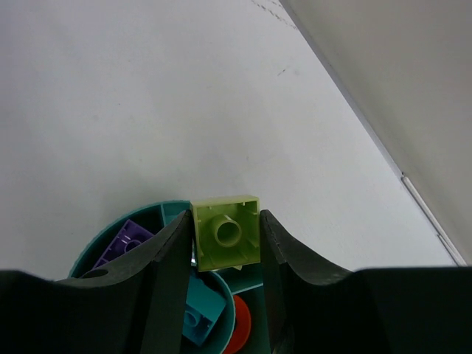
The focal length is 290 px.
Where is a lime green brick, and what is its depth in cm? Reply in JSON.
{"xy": [226, 221], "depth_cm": 13.8}
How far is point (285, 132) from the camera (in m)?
0.365
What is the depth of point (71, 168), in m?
0.279
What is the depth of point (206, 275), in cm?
19.4
